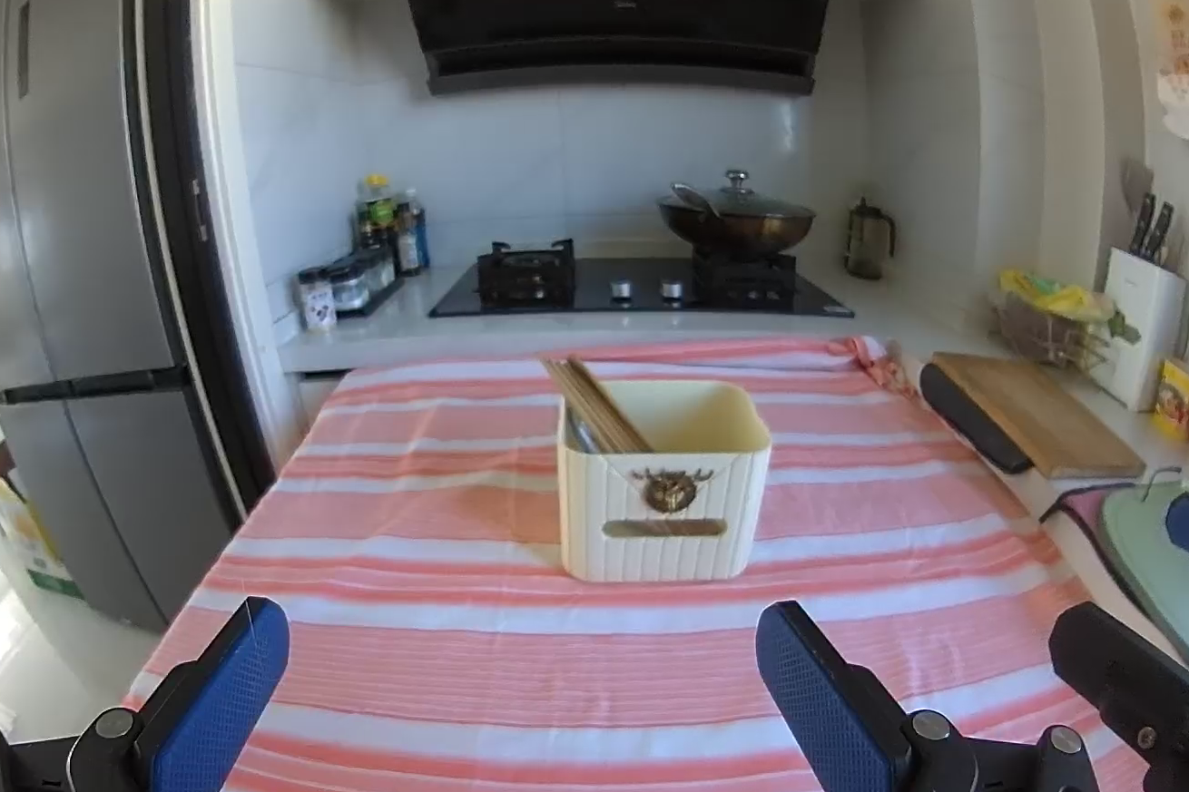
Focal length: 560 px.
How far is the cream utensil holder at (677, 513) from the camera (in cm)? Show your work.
Actual span: about 15.6 cm
Edges: (559, 481), (765, 481)
Span in the image = 765 - 559 = 206 px
Depth = focal length * actual span / span in the image = 560 * 15.6 / 206 = 42.4 cm
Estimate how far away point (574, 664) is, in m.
0.38
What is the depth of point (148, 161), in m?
0.67
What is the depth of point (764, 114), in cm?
108.8
